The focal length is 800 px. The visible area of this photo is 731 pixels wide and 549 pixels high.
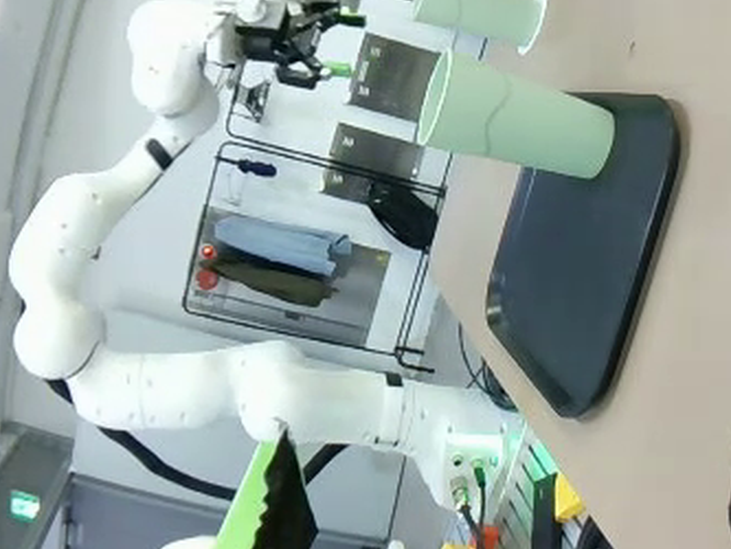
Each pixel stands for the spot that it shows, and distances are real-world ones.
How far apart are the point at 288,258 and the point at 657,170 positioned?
3.893 m

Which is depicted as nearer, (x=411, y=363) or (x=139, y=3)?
(x=139, y=3)

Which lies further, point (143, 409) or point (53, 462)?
point (53, 462)

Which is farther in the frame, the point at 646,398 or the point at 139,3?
the point at 139,3

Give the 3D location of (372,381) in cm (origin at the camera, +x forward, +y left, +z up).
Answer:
(112.9, -0.7, -15.1)

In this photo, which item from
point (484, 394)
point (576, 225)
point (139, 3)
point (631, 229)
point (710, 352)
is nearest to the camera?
point (710, 352)

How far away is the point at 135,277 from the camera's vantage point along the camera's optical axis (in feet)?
14.689

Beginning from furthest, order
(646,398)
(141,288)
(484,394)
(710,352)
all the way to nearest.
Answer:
(141,288) > (484,394) > (646,398) > (710,352)

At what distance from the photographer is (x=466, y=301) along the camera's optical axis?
1.002m

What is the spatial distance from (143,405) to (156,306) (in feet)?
11.641

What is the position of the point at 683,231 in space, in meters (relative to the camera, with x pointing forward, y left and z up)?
(0.508, -0.214, 0.028)

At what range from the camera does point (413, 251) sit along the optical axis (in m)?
4.623

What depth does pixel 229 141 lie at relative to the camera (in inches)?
171.14

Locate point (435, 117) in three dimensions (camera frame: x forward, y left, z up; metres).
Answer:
(0.680, -0.059, 0.136)

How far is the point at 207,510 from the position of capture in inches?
191.63

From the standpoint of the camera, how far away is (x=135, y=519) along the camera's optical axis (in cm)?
486.4

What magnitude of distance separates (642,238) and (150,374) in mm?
755

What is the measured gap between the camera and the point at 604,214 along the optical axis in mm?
630

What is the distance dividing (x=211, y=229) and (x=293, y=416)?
3.492 meters

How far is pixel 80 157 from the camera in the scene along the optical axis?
4.262m

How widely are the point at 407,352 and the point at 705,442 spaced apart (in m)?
4.316

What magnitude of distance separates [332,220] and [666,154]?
4.011 m

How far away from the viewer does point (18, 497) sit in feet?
14.518
